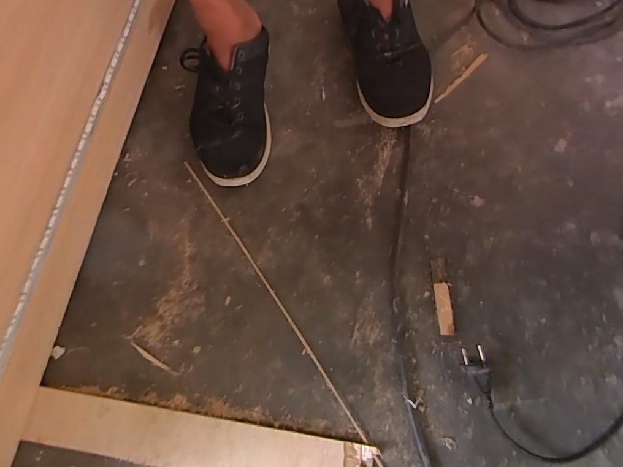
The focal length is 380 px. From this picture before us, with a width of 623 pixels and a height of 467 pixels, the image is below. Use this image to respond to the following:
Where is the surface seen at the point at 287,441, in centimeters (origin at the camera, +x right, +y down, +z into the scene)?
(-2.7, 23.5, 43.1)

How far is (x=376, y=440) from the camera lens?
17.30 inches

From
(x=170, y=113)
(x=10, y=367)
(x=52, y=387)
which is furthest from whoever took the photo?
(x=170, y=113)

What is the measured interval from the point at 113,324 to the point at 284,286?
0.221 meters

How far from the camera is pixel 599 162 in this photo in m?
0.533

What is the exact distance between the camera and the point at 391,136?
547 mm

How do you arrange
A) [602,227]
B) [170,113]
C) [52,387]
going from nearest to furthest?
[52,387] < [602,227] < [170,113]

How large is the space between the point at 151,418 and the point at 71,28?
44.7 centimetres

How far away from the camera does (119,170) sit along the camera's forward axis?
53.9cm

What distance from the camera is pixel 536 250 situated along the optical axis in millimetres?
503

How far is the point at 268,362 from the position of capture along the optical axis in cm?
46.4

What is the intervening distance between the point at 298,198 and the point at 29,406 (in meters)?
0.404

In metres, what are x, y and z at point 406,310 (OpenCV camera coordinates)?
(0.119, 0.096, 0.478)

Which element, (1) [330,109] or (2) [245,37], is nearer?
(2) [245,37]

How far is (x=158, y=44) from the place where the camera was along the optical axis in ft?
1.935

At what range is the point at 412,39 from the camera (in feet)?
1.794

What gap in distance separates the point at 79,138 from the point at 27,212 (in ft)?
0.361

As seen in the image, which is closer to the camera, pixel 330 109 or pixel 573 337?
pixel 573 337

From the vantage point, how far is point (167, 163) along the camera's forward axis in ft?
1.791

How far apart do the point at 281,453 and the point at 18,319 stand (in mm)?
320

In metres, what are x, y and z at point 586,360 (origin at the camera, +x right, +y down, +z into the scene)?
(0.334, 0.154, 0.465)

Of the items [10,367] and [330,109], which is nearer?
[10,367]

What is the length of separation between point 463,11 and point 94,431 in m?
0.774
